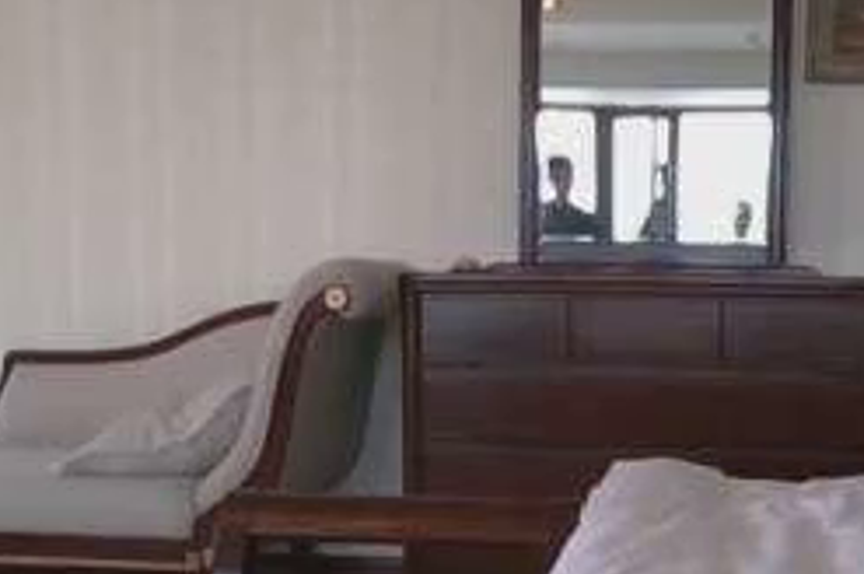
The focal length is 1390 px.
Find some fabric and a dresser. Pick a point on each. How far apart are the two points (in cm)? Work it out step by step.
Fabric: at (152, 442), depth ≈ 312.9 cm
Dresser: at (547, 372), depth ≈ 323.9 cm
Offset in the image plane ≈ 90.7 cm
Depth offset = 323.9 - 312.9 = 11.0 cm
Distance = √(offset in the image plane² + depth offset²) = √(90.7² + 11.0²) = 91.4 cm
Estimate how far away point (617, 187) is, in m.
3.62
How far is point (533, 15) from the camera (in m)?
3.54
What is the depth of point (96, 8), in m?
3.66
